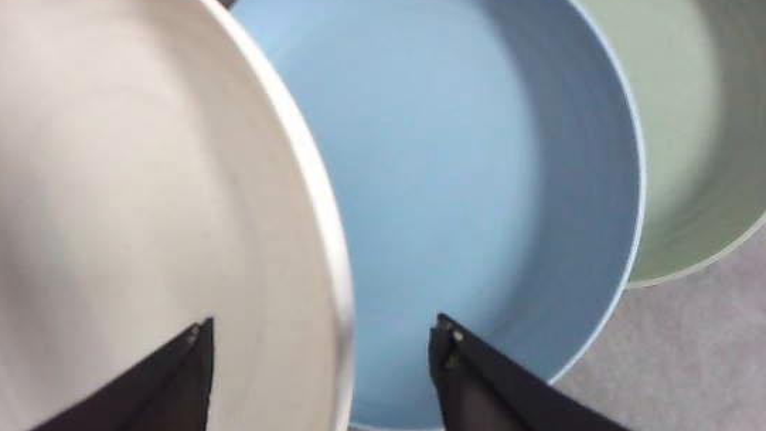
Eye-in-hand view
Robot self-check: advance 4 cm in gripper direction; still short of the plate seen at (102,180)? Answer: Yes.
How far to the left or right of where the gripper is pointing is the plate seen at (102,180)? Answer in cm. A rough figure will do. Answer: Left: 7 cm.
